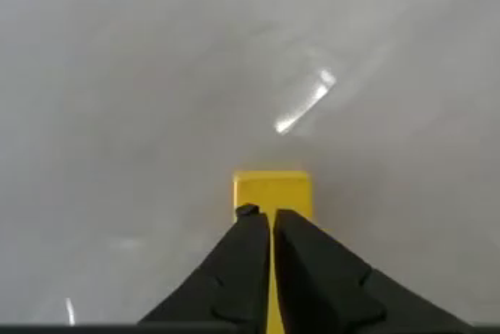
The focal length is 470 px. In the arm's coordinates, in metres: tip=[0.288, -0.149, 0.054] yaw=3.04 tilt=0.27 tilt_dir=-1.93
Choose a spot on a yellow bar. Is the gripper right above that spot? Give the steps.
Yellow bar: pixel (275, 190)
Where the gripper would land: (250, 190)
Gap right in the picture ≈ 0.009 m
Gap up in the picture ≈ 0.000 m
Picture right, in the arm's axes = (cos(yaw), sin(yaw)) = (cos(3.04), sin(3.04)) = (-0.995, 0.101)
Picture up, in the arm's axes = (-sin(yaw), cos(yaw)) = (-0.101, -0.995)
Move = gap right × picture right + gap up × picture up = 0.009 × (-0.995, 0.101) + 0.000 × (-0.101, -0.995) = (-0.009, 0.001) m
Target = tip + move = (0.288, -0.149) + (-0.009, 0.001) = (0.279, -0.148) m
Distance to move = √((-0.009)² + 0.001²) = 0.009 m
Lined up (within 0.02 m)? 0.009 < 0.02, so yes
